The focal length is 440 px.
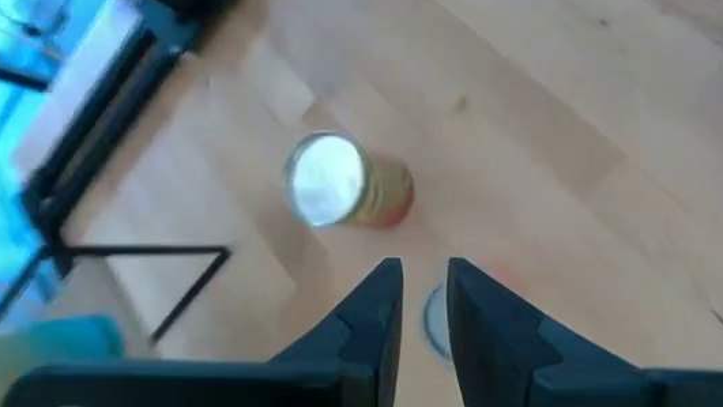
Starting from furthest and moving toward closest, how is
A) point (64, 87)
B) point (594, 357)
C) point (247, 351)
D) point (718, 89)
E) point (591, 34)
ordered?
point (64, 87) → point (247, 351) → point (591, 34) → point (718, 89) → point (594, 357)

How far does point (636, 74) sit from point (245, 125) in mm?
375

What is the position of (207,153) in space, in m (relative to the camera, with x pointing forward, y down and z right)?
(0.511, -0.058, -0.175)

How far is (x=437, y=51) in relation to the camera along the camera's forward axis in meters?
0.393

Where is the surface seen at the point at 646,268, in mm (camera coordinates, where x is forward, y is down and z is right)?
(303, 47, 203)

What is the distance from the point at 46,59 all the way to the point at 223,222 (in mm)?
2212

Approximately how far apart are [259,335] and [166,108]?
0.304 m

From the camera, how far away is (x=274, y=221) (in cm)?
45.8

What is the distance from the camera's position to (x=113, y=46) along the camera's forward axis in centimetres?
59.0

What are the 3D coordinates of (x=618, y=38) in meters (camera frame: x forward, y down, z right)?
(0.326, -0.127, 0.198)

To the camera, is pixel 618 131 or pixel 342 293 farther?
pixel 342 293

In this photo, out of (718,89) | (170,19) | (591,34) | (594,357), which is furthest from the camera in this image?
(170,19)

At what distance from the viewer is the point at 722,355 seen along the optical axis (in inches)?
10.99

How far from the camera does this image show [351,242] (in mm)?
414

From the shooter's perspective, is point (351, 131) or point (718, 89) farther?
point (351, 131)

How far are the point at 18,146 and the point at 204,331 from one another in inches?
17.72

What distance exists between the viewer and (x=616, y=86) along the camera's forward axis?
324 mm

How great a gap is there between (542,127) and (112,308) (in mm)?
355

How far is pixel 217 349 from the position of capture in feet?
1.555

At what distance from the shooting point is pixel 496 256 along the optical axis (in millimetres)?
352

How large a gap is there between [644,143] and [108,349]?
1.327ft

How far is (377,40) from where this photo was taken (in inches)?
16.67

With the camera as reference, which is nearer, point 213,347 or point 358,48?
point 358,48
